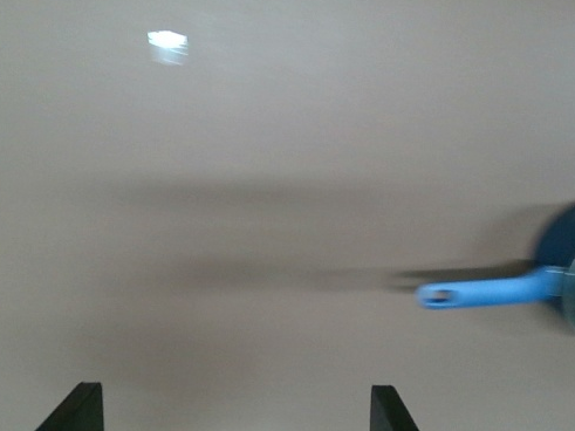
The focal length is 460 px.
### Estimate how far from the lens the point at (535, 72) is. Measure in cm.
53.1 cm

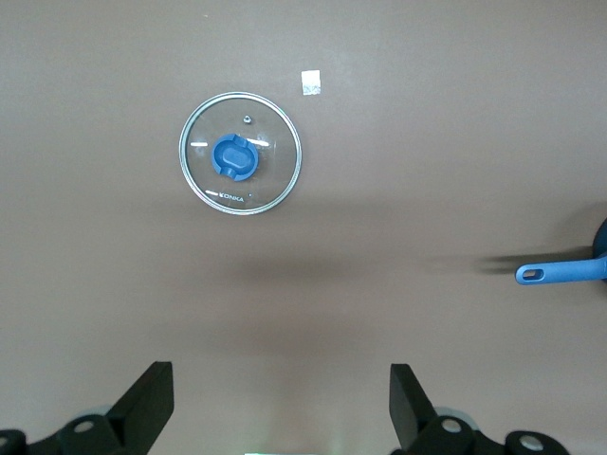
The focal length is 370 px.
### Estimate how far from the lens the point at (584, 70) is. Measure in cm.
50.7 cm

